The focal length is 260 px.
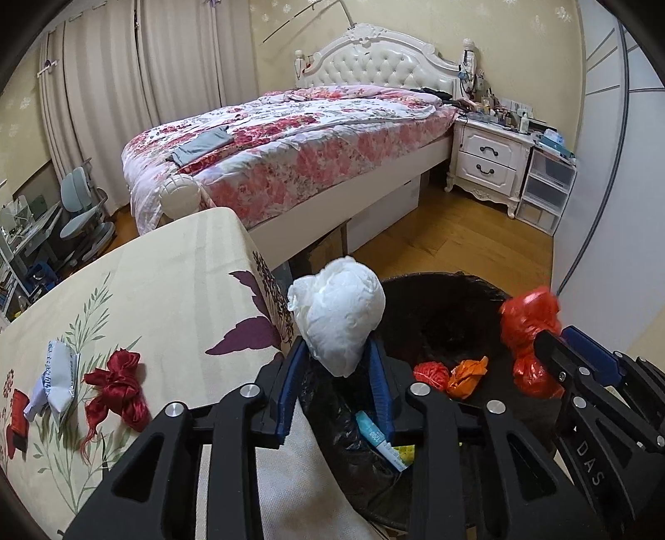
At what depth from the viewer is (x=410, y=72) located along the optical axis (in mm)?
1525

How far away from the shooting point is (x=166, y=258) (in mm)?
237

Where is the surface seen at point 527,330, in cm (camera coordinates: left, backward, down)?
(-11.8, -11.8, 3.5)

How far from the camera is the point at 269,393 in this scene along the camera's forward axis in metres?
0.076

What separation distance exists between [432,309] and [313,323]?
0.241 metres

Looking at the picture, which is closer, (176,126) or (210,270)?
(210,270)

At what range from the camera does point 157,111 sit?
1769 mm

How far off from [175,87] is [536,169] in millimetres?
3227

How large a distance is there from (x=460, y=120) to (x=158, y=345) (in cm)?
172.8

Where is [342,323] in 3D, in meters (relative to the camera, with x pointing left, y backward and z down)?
(-0.004, -0.103, 0.022)

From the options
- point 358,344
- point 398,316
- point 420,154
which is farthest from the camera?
point 420,154

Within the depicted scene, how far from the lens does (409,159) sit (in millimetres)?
1113

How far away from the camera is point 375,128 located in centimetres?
83.9

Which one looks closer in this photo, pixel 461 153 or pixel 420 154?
pixel 420 154

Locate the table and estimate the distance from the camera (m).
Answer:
(175, 291), 0.200 m

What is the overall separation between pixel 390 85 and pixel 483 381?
7.365 feet

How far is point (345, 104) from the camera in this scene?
3.296ft

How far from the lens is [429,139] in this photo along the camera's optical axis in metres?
1.177
